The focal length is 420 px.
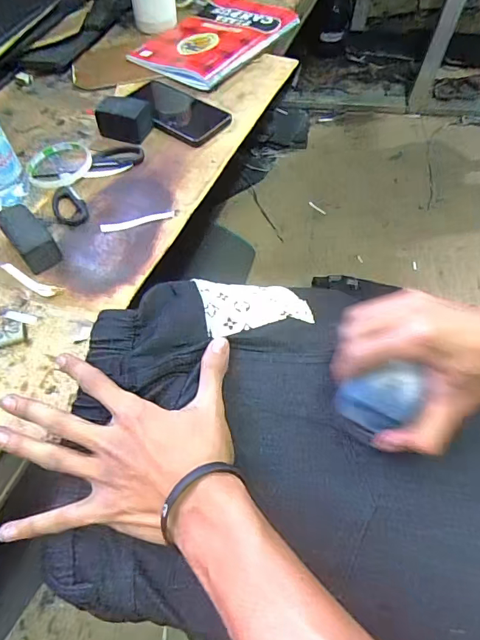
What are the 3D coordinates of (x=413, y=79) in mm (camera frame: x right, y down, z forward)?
(766, -1071, 1818)

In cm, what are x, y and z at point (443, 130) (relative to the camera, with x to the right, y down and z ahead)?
(84.0, -78.6, 171.6)

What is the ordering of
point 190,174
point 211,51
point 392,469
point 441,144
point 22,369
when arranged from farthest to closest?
point 441,144
point 211,51
point 190,174
point 22,369
point 392,469

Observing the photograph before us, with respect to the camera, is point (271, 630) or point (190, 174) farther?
point (190, 174)

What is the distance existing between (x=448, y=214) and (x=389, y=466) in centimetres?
145.7

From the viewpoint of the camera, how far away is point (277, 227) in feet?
4.85

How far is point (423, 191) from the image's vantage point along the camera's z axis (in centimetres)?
159.4

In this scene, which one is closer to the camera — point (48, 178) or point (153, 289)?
point (153, 289)

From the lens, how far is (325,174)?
1.62 m

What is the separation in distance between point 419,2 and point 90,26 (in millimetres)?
1843

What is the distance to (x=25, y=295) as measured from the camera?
41.7cm

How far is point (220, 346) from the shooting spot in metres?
0.37

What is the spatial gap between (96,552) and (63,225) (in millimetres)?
341

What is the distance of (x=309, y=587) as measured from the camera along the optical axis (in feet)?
0.75

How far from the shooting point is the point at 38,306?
413 millimetres

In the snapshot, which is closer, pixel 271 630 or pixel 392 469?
pixel 271 630

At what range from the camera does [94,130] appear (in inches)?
22.33

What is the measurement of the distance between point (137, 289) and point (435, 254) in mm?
1299

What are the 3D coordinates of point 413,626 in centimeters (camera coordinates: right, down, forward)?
(11.2, 19.9, 29.3)

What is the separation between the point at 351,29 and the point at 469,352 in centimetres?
215.4

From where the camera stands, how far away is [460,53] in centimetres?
184.0

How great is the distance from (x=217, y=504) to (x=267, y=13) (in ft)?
2.46

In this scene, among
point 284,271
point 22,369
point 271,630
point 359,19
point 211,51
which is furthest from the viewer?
point 359,19
